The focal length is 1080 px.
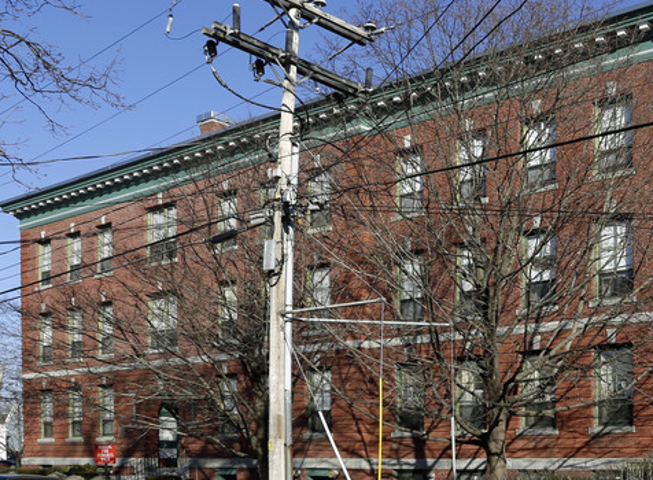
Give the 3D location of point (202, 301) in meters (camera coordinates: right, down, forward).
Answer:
(-3.47, 1.73, 31.33)

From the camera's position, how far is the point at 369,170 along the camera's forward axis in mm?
27038

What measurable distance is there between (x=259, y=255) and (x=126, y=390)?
8834mm

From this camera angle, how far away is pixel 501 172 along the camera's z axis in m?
24.1

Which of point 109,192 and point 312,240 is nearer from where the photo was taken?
point 312,240

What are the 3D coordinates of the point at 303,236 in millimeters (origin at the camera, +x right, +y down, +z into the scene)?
(-586, -94, 29586)

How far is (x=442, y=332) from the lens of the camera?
2490 cm

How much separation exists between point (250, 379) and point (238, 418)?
1.74 m

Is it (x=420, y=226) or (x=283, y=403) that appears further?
(x=420, y=226)

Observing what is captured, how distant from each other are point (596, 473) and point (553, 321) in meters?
3.84

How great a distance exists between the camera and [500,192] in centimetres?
2383

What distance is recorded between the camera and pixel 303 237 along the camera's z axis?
29649 mm

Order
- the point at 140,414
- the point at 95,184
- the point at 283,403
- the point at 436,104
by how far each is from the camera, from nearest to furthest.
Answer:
1. the point at 283,403
2. the point at 436,104
3. the point at 140,414
4. the point at 95,184

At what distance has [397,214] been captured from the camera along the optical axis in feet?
86.0

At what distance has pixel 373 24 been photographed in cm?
2284

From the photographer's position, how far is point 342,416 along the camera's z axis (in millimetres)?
33914

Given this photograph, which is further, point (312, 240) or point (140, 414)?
point (140, 414)

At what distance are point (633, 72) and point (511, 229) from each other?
5.05 m

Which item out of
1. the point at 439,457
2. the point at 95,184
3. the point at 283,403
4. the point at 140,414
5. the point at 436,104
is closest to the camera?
the point at 283,403

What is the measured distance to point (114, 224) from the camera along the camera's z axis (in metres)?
43.4

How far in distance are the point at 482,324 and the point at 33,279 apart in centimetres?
3032

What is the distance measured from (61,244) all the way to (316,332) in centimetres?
2017

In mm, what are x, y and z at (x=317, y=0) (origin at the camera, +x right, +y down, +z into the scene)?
(-157, -4721, 21615)
